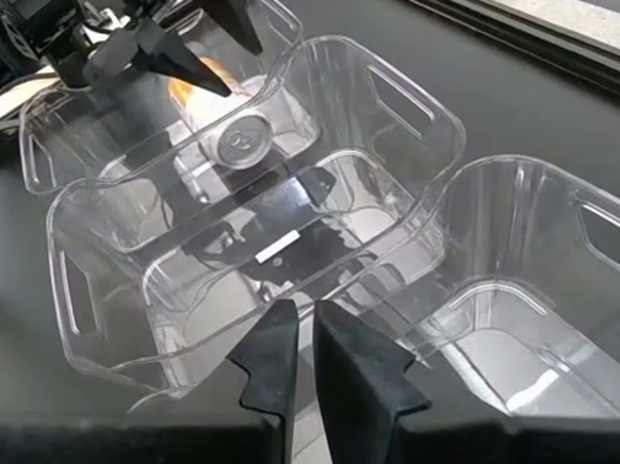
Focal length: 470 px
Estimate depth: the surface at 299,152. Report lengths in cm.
44.1cm.

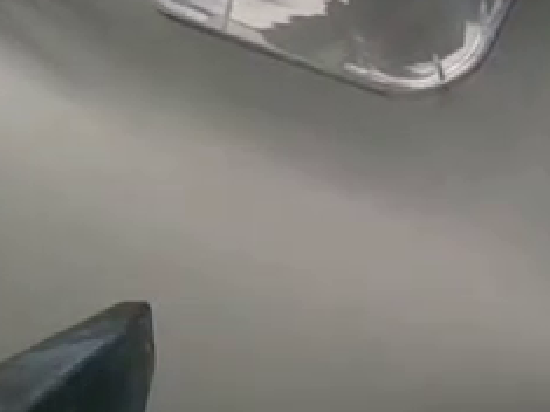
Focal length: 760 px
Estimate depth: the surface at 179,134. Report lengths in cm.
28.5cm.

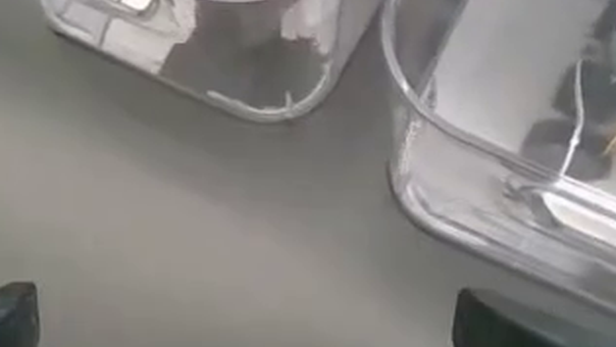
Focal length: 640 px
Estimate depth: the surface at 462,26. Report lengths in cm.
27.2cm.

